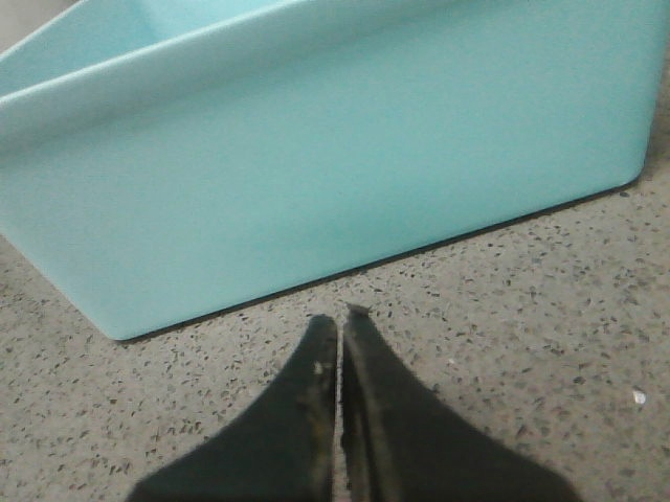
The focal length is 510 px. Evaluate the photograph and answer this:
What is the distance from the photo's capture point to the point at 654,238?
175mm

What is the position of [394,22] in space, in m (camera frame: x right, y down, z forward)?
(0.016, -0.056, 0.141)

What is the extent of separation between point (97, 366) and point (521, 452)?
152 millimetres

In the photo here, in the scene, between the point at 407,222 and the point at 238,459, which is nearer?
the point at 238,459

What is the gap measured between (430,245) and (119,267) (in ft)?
0.371

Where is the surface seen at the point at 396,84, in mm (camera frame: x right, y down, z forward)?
(18, -43, 152)

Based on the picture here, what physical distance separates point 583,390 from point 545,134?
0.264 feet

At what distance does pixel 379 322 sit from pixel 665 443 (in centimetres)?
8.5

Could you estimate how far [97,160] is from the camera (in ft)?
0.503

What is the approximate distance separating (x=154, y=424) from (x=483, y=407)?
0.341ft

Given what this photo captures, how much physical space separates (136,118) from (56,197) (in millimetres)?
38

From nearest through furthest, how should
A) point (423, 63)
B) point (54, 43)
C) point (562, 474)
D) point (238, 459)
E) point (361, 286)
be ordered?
point (238, 459) → point (562, 474) → point (423, 63) → point (361, 286) → point (54, 43)

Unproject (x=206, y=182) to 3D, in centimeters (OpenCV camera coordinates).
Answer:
(-4.0, -1.5, 16.2)

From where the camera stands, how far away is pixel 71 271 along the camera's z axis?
0.176m

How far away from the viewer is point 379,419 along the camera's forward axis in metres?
0.070

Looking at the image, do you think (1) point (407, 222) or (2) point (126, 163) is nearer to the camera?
(2) point (126, 163)

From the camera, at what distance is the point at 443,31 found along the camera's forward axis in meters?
0.145

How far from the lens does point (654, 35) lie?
0.507 feet

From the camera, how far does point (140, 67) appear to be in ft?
0.456

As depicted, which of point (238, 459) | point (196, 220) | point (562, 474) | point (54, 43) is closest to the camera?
point (238, 459)

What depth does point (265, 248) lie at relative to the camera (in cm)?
18.2

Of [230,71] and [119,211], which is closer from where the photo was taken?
[230,71]

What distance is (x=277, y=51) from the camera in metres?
0.142
